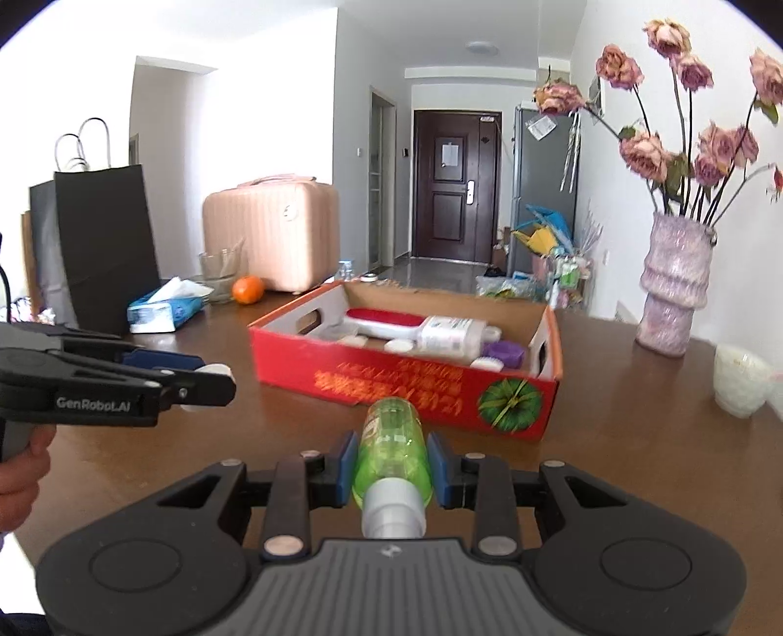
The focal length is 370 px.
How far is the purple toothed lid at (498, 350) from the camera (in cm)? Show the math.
Actual size ≈ 5.3 cm
Edge pixels: (484, 346), (523, 359)
Apparent size = √((523 − 484)² + (359 − 346)²) = 41 px
Distance = focal length × actual size ÷ apparent size = 370 × 5.3 ÷ 41 = 47.8 cm
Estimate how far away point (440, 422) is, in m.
0.345
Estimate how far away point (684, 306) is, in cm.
45.7
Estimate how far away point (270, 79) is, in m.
2.399
